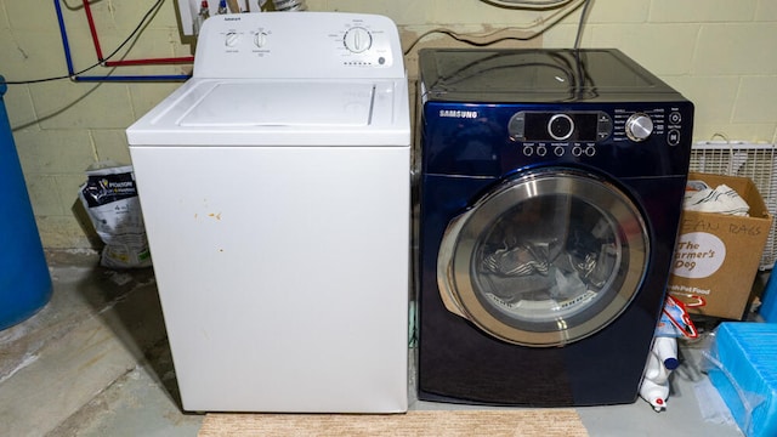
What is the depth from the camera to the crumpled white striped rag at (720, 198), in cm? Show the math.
Edges: (684, 201), (749, 207)
Actual span across the view: about 20.3 cm
Span in the image = sqrt((749 - 684)^2 + (207 - 201)^2) = 65 px
Focal length: about 590 px
Depth = focal length * actual span / span in the image = 590 * 20.3 / 65 = 184.3 cm
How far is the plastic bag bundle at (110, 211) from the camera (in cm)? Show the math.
Edges: (102, 166), (123, 268)
Actual span across the view: about 38.9 cm
Span in the image = sqrt((123 - 102)^2 + (268 - 166)^2) = 104 px
Depth = focal length * actual span / span in the image = 590 * 38.9 / 104 = 220.7 cm
